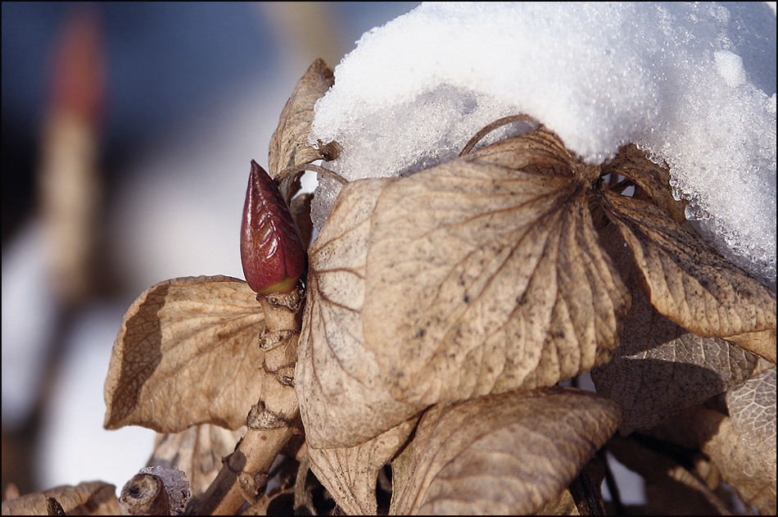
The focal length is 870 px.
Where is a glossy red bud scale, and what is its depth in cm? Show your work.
Location: (270, 238)
Endpoints: (252, 160), (278, 292)
Size in the image = √((278 - 252)² + (292 - 160)²) = 135 px
Physical size ≈ 1.3 cm
Distance = focal length × physical size / size in the image = 870 × 1.3 / 135 = 8.4 cm
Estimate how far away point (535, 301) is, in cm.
7.4
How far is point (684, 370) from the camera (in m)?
0.09
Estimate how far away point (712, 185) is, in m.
0.09
